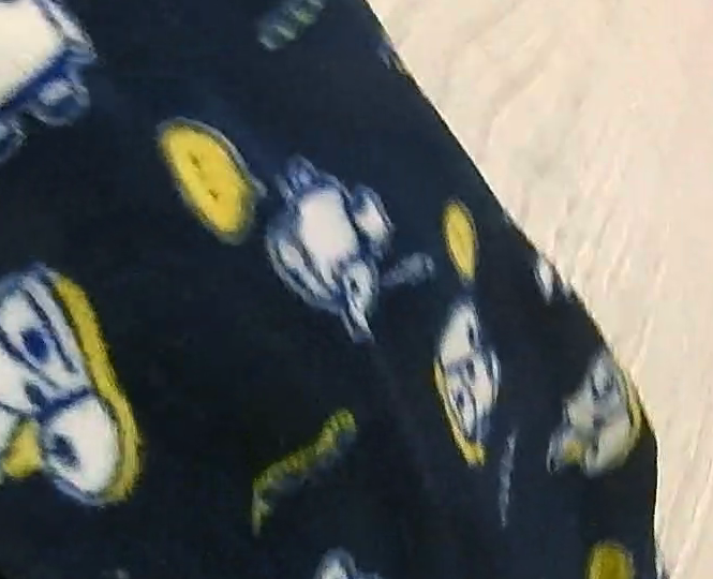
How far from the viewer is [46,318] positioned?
0.154 metres

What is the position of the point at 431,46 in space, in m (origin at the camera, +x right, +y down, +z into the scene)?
(0.041, -0.123, 0.390)

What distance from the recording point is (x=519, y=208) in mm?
442

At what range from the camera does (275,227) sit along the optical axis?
0.689 ft

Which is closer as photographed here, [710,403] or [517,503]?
[517,503]

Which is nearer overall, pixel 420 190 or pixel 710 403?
pixel 420 190

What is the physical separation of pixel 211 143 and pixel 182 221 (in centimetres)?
2.4

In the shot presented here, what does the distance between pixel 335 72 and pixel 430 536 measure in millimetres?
152

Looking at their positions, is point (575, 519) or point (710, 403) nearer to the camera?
point (575, 519)

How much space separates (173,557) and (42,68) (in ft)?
0.375

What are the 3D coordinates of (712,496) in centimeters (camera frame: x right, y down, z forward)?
(37.7, 19.4, 74.8)

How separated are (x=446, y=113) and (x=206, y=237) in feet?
0.762

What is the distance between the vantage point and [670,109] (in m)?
0.751

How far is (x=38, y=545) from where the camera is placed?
14.4cm

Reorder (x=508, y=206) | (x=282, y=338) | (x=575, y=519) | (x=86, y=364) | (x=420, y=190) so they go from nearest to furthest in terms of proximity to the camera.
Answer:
(x=86, y=364) → (x=282, y=338) → (x=420, y=190) → (x=575, y=519) → (x=508, y=206)

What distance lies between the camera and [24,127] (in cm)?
15.5

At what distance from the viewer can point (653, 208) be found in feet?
2.143

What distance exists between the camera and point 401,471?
24.3 cm

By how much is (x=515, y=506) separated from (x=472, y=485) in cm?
3.9

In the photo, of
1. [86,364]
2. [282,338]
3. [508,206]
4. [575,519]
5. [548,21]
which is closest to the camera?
[86,364]

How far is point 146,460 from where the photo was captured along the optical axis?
16.9 centimetres

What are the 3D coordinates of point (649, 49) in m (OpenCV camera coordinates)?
(0.294, -0.243, 0.730)

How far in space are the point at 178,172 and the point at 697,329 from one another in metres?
0.667
